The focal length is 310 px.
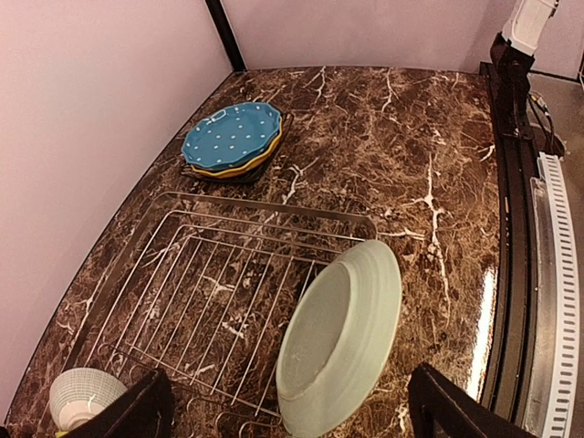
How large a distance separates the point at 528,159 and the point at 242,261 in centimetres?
50.5

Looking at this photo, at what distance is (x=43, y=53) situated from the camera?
0.407m

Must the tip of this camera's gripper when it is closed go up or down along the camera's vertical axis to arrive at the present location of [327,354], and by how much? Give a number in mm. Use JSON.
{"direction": "down", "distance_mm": 45}

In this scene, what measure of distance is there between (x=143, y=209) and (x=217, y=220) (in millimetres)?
191

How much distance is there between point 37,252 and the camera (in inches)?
18.76

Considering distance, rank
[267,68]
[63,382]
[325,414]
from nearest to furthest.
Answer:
[325,414]
[63,382]
[267,68]

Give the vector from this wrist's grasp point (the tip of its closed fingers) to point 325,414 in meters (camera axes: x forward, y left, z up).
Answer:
(0.099, -0.027, -0.084)

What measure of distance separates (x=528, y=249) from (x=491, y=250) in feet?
0.196

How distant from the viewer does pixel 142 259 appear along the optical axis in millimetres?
509

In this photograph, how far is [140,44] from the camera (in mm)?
600

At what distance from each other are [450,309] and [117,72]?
2.470ft

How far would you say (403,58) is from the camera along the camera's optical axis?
71.3 centimetres

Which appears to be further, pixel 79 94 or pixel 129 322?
pixel 79 94

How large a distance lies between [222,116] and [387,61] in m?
0.475

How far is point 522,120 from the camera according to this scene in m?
0.454

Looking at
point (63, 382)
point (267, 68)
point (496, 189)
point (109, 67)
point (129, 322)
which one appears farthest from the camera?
point (267, 68)

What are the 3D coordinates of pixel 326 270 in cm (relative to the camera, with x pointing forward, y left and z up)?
(30.5, -4.1, -5.0)

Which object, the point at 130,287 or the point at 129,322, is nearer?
the point at 129,322

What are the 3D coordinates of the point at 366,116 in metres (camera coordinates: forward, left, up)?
(0.580, -0.161, 0.204)

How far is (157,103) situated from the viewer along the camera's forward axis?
0.689 metres

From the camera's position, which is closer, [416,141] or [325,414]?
[325,414]

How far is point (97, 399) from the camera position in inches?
10.20

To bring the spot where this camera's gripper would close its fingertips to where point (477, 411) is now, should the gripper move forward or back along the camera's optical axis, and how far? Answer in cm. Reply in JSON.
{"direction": "back", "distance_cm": 3.5}

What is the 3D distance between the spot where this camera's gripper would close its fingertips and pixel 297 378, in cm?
17.1

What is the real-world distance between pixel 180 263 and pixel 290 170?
245mm

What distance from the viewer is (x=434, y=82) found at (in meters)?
0.599

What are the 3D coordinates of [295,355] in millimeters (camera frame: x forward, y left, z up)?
(280, -10, -129)
